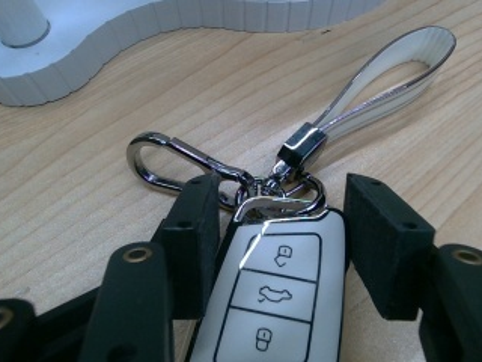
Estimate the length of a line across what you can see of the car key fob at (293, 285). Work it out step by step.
Real size ~ 3.1 cm
Edges: (216, 285), (342, 285)
Size in the image = 342 - 216 = 126 px
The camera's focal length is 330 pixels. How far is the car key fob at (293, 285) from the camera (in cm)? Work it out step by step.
Distance from the camera = focal length * real size / size in the image = 330 * 3.1 / 126 = 8.1 cm
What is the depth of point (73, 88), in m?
0.137
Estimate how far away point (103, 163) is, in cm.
12.3
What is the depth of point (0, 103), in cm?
13.6
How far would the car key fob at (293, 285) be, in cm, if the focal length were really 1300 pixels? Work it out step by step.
Distance from the camera = focal length * real size / size in the image = 1300 * 3.1 / 126 = 32.0 cm
